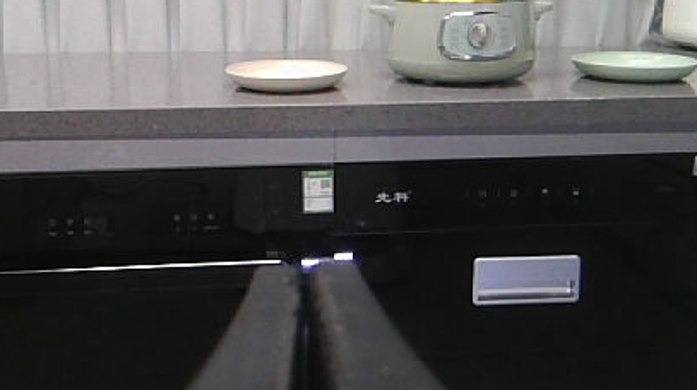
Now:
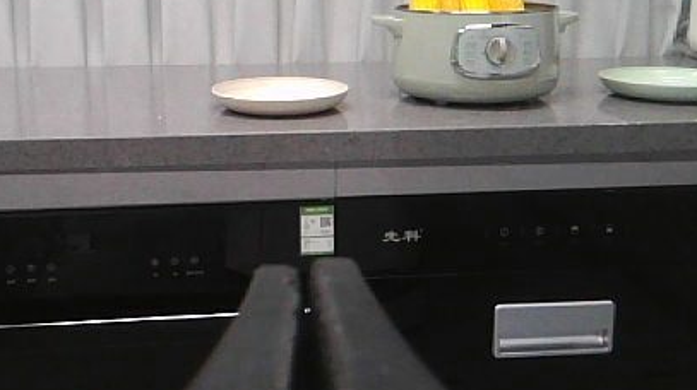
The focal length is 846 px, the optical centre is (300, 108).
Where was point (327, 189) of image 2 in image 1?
[327, 155]
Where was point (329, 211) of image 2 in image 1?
[329, 174]
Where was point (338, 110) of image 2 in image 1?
[337, 88]
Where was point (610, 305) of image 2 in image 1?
[576, 259]
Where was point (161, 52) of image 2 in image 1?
[179, 39]
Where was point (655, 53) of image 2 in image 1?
[632, 42]
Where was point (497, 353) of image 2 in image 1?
[476, 301]
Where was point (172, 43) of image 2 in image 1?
[188, 31]
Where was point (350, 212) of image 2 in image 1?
[347, 176]
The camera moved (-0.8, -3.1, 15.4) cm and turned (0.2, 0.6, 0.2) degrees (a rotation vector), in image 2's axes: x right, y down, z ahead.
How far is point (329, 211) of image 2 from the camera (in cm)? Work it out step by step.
In image 1: (329, 174)
Lens distortion: small
Corrected for the turn = (329, 174) rotated by (-0.2, -0.6, -0.2) degrees = (320, 177)
Parallax in y = 177 - 211 = -34 px
Pixels from centre = 177 - 108 = 69 px
Depth = (focal length * move down - pixels from centre * move ahead) / parallax = (846 * (-3.1) - 69 * 15.4) / (-34) = (-2622.6 - 1062.6) / (-34) = -3685.2 / (-34) = 108.4 cm
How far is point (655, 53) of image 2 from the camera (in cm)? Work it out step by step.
In image 1: (632, 42)
Lens distortion: small
Corrected for the turn = (632, 42) rotated by (-0.2, -0.6, -0.2) degrees = (622, 44)
Parallax in x = 622 - 655 = -33 px
Pixels from centre = 622 - 300 = 322 px
Depth = (focal length * move right - pixels from centre * move ahead) / parallax = (846 * (-0.8) - 322 * 15.4) / (-33) = (-676.8 - 4958.8) / (-33) = -5635.6 / (-33) = 170.8 cm
